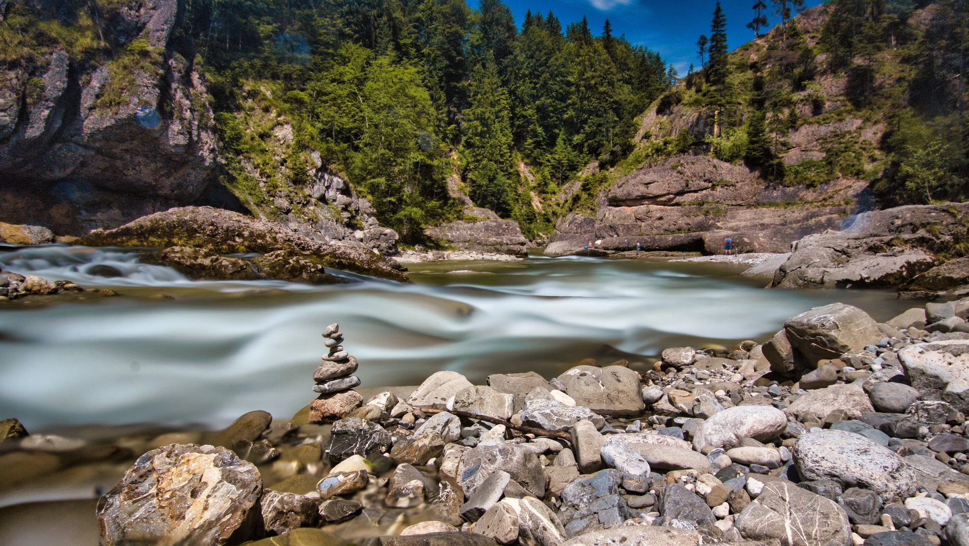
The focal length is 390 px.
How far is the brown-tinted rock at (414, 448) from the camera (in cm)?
274.0
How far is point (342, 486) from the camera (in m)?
2.338
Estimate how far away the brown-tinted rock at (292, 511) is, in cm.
199.1
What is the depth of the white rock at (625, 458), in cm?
235.2
